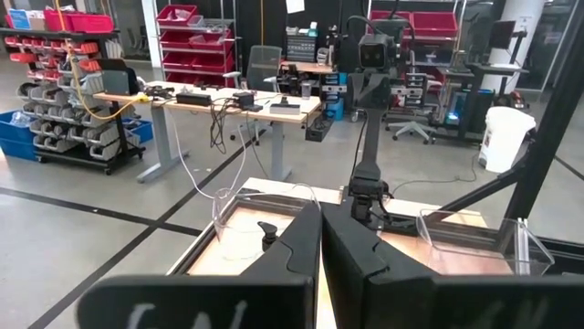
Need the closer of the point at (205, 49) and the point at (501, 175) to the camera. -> the point at (501, 175)
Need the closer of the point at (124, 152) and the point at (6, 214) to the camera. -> the point at (6, 214)
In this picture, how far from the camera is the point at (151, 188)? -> approx. 2.59 m
